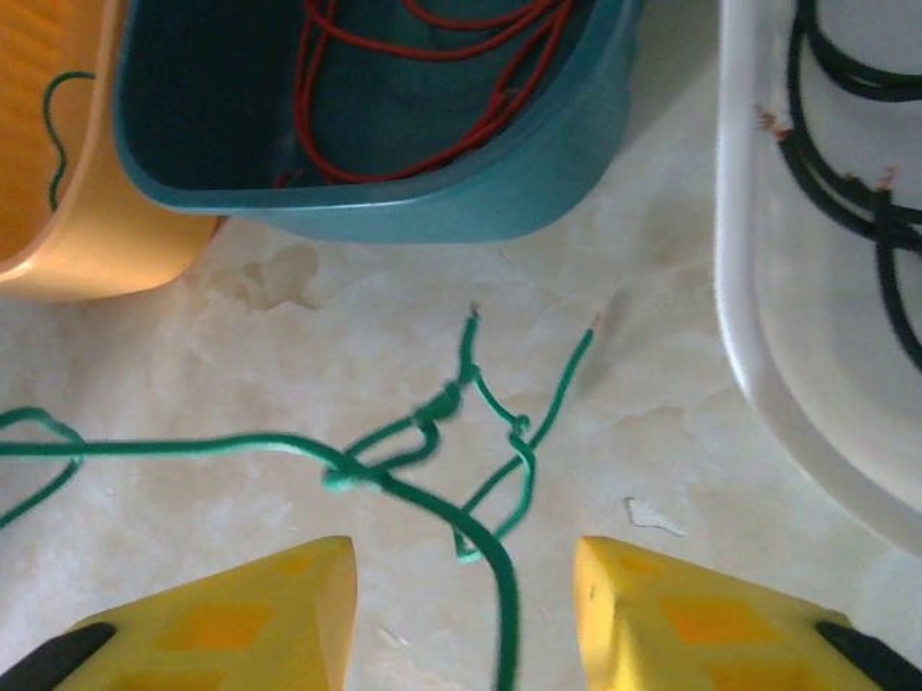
[request] Which vertical line of a 3x3 composition grid lies closer to the orange tray located at <107, 244>: right or left?
1: right 2: left
[reply] 2
[request] Of left or right, which half of the picture contains the part of the orange tray located at <107, 244>?
1: right 2: left
[reply] 2
